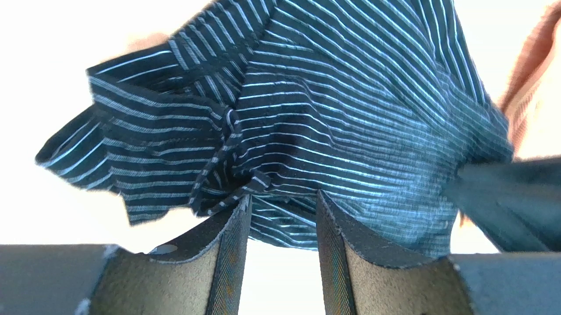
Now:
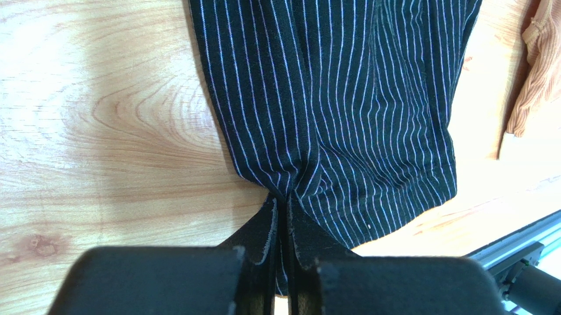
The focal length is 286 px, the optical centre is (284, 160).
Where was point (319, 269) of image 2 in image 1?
on the gripper
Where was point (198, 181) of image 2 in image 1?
out of view
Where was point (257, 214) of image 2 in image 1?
on the gripper
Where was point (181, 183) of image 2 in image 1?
out of view
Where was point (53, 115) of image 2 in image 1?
out of view
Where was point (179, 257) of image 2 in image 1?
on the gripper
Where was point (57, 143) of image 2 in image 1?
out of view
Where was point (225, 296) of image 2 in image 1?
on the gripper
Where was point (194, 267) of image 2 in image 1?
on the gripper
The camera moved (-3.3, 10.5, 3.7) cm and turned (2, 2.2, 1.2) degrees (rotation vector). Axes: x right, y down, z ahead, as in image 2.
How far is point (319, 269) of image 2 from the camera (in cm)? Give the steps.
Same point in image 1: it moves with the camera, so can't triangulate
Estimated depth ≈ 3.4 cm
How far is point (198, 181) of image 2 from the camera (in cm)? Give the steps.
Same point in image 1: out of view, so can't triangulate
Estimated depth ≈ 12.8 cm
